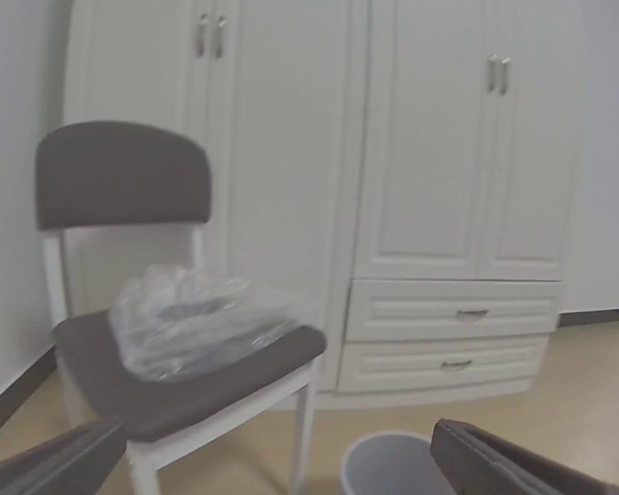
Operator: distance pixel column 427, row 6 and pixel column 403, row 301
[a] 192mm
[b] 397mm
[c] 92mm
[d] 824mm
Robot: d
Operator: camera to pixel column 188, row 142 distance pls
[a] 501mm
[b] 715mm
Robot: b
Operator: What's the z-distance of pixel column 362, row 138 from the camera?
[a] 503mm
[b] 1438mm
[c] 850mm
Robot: c
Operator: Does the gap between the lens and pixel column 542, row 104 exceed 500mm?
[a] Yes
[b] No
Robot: a
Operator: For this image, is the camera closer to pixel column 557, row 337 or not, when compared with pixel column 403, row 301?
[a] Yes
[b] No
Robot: b
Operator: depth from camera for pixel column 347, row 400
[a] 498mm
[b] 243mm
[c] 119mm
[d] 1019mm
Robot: d
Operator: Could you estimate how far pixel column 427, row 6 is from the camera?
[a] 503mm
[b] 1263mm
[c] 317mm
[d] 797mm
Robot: d
